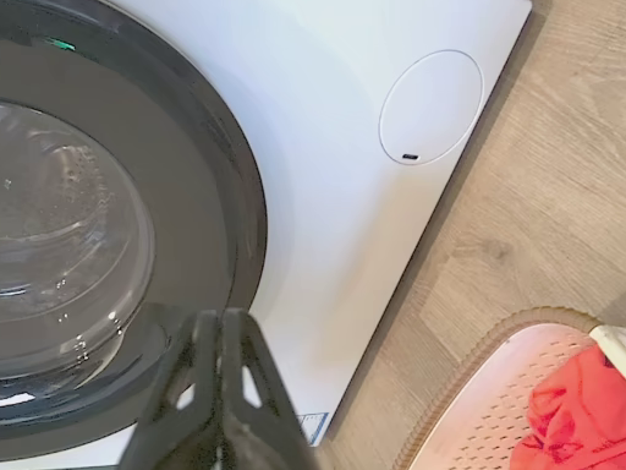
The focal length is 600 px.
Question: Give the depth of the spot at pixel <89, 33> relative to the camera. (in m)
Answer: 0.399 meters

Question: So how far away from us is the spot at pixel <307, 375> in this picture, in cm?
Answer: 75.3 centimeters

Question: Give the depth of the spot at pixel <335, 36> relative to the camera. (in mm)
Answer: 521 millimeters

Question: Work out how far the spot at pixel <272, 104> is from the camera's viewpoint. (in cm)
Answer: 52.6 centimeters

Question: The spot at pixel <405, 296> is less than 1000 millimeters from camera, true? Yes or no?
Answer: yes

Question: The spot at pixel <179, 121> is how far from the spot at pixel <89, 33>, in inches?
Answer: 3.8 inches

